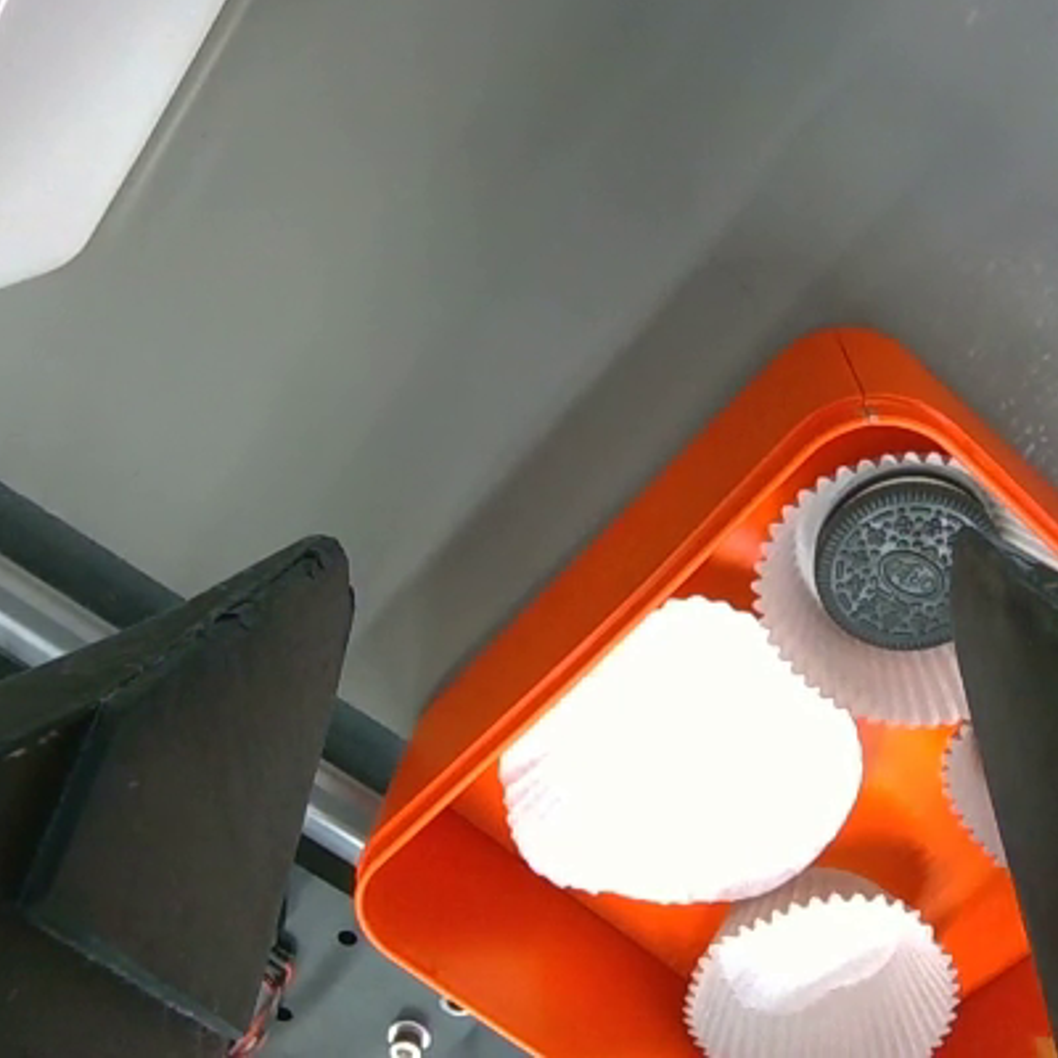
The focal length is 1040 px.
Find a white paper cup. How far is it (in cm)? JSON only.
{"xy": [815, 966], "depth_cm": 30.2}
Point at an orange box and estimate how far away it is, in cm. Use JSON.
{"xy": [580, 977], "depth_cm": 28.6}
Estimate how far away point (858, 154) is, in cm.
23.3
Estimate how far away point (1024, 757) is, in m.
0.117
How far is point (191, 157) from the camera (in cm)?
24.3
